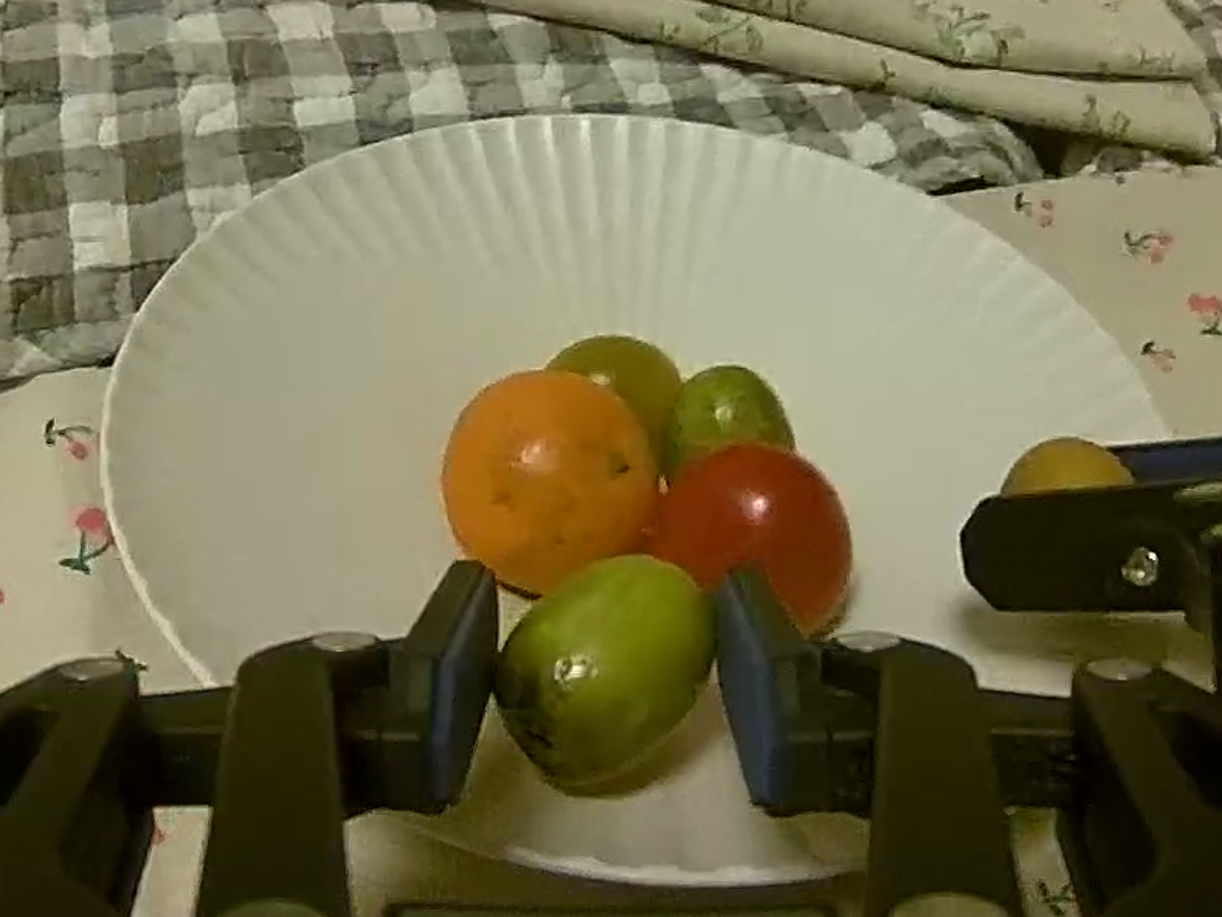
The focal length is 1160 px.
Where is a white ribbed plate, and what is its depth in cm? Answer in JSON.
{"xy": [292, 377], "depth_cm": 23.2}
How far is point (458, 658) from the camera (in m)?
0.123
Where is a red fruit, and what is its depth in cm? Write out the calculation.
Location: (748, 505)
Endpoints: (668, 488), (852, 564)
Apparent size = √((852 − 668)² + (564 − 488)²) = 199 px
True size ≈ 3.6 cm
Distance from the camera = focal length × true size / apparent size = 1160 × 3.6 / 199 = 21.0 cm
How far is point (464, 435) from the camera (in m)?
0.210
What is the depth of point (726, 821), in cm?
15.1
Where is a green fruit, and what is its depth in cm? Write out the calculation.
Location: (602, 666)
Endpoints: (522, 750), (692, 580)
Apparent size = √((692 − 522)² + (750 − 580)²) = 240 px
True size ≈ 3.3 cm
Distance from the camera = focal length × true size / apparent size = 1160 × 3.3 / 240 = 15.9 cm
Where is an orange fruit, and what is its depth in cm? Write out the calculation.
Location: (549, 469)
Endpoints: (448, 522), (643, 426)
Apparent size = √((643 − 448)² + (522 − 426)²) = 217 px
True size ≈ 4.0 cm
Distance from the camera = focal length × true size / apparent size = 1160 × 4.0 / 217 = 21.4 cm
